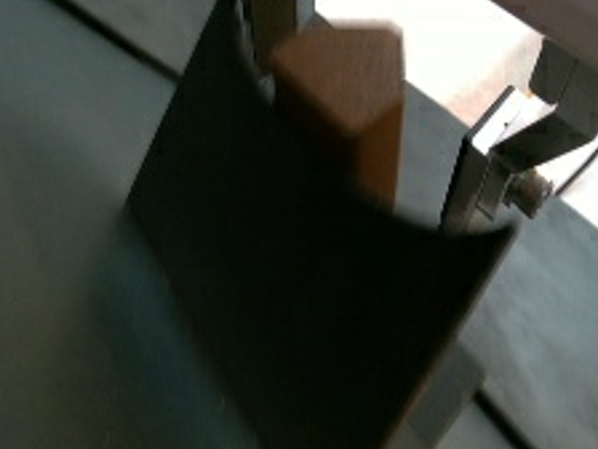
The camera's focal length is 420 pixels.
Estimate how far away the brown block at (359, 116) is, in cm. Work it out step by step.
Real size ≈ 3.4 cm
Edges: (286, 116), (401, 116)
Size in the image = 401 - 286 = 115 px
Distance = focal length · real size / size in the image = 420 · 3.4 / 115 = 12.4 cm
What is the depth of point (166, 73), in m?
0.38
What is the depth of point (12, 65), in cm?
17.9
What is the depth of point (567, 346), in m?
0.32
